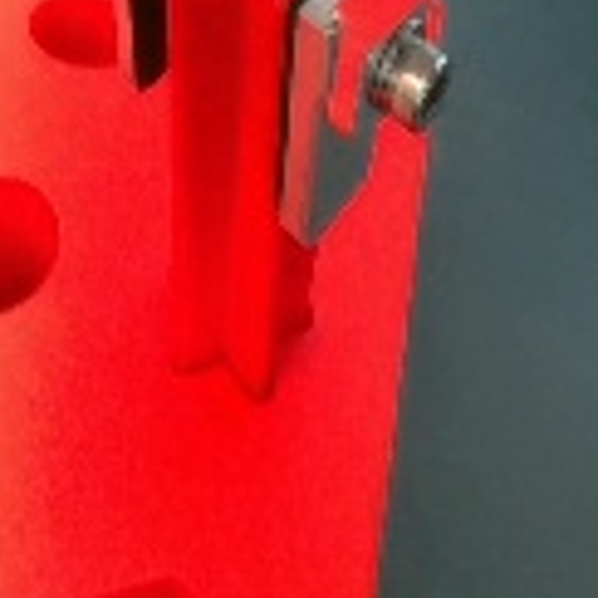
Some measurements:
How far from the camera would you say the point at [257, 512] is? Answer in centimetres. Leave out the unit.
16.9
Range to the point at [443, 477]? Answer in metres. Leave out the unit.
0.236
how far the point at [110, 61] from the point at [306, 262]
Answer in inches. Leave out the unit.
4.8
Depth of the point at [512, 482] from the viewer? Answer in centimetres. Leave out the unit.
23.8
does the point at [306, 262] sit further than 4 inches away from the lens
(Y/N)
Y
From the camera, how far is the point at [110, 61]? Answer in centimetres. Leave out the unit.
25.6
